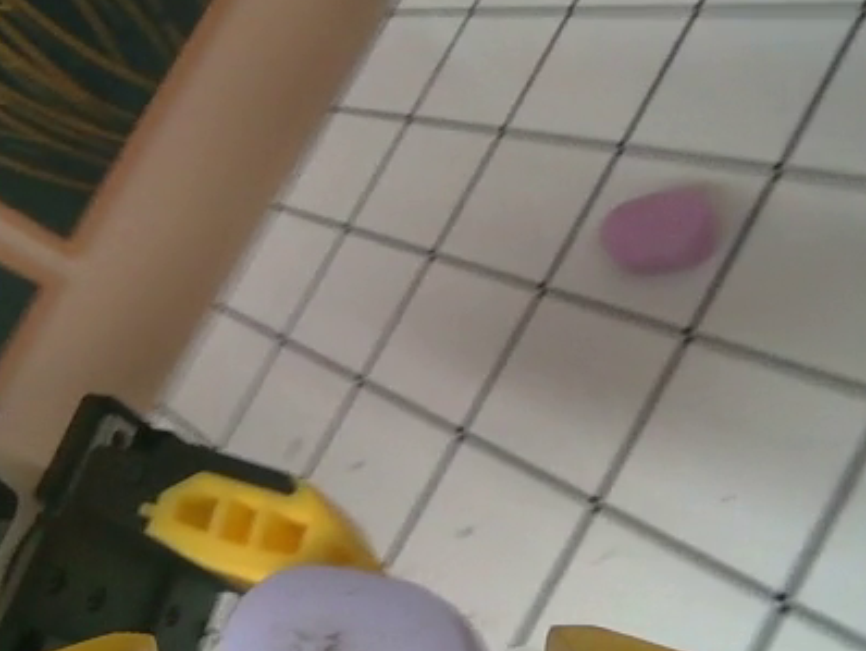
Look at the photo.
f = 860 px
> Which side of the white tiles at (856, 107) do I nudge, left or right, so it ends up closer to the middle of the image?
Right.
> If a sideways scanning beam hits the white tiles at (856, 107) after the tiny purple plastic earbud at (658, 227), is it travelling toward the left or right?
Right.
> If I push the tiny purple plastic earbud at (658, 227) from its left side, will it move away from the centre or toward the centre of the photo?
Away from the centre.
